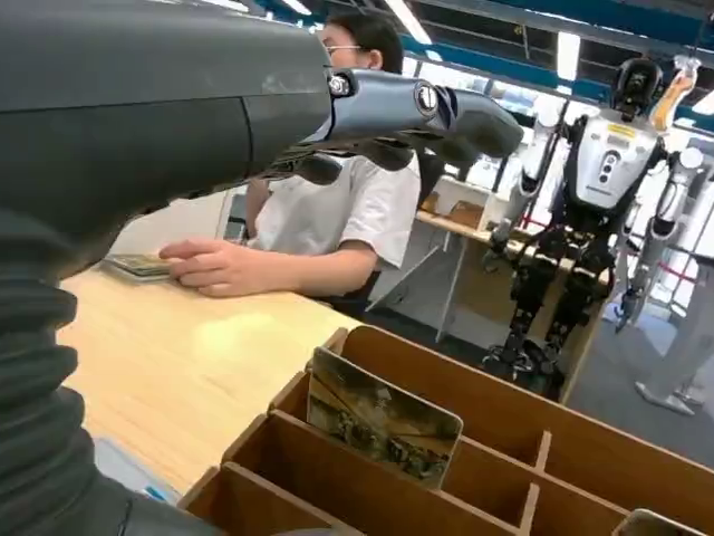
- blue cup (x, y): Not in frame
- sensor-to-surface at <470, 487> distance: 6.9 in
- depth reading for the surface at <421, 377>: 8.2 in
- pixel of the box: <544, 408>
